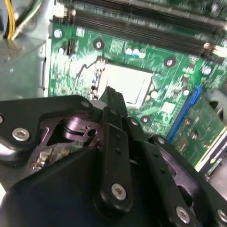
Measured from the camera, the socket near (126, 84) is 0.210 meters away.
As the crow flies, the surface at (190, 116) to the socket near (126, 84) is 0.076 meters.
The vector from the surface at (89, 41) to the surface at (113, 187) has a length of 0.164 meters.
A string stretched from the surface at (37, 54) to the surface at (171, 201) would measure 0.180 meters.
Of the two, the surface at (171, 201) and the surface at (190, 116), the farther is the surface at (190, 116).
